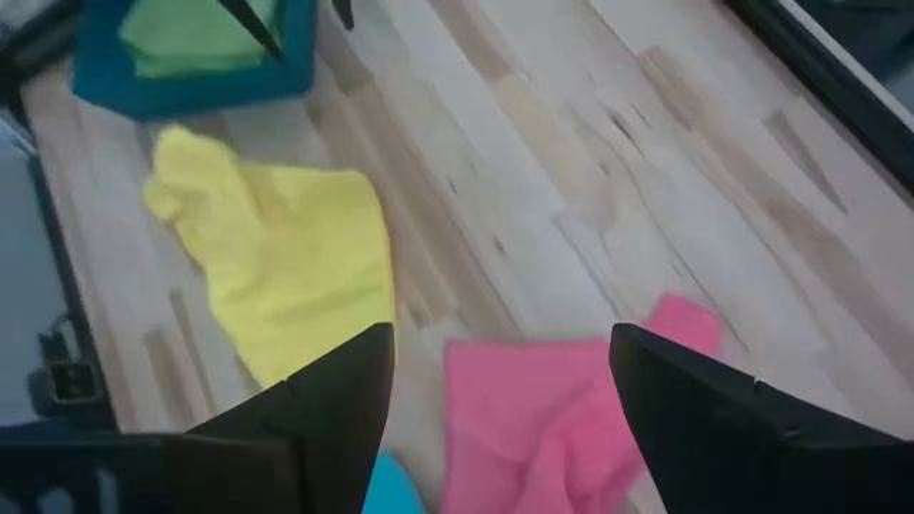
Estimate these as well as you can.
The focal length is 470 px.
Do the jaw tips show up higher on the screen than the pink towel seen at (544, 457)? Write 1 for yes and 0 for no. 1.
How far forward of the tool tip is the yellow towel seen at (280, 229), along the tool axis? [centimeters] It's 34 centimeters.
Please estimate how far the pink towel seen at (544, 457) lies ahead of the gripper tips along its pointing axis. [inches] Around 7 inches to go.
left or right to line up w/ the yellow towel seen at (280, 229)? Pretty sure it's left.
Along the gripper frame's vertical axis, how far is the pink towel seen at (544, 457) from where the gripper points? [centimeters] The gripper's vertical error to the pink towel seen at (544, 457), expressed in its own frame, is 21 centimeters down.
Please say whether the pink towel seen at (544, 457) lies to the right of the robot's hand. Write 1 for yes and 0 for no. 1
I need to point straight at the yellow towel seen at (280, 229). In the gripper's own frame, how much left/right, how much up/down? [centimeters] Move 19 centimeters to the left and 8 centimeters down.
